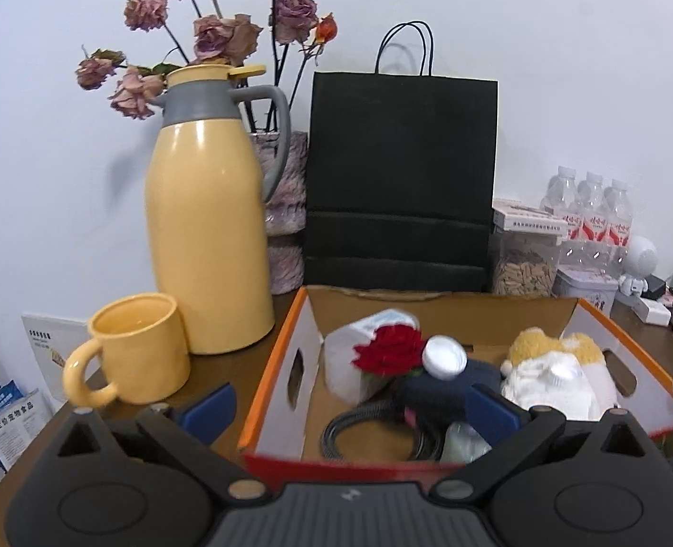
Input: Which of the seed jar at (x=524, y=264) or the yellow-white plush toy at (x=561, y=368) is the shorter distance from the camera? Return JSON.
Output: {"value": "yellow-white plush toy"}
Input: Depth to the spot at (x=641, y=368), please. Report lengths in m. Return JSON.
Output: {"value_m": 0.224}
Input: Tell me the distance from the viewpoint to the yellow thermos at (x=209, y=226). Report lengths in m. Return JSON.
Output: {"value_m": 0.335}
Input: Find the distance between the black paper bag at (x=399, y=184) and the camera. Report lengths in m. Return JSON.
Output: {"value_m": 0.460}
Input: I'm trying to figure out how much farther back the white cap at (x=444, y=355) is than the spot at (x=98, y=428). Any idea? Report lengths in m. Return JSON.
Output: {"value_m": 0.150}
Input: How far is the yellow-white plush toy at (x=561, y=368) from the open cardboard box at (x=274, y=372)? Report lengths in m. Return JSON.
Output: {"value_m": 0.221}
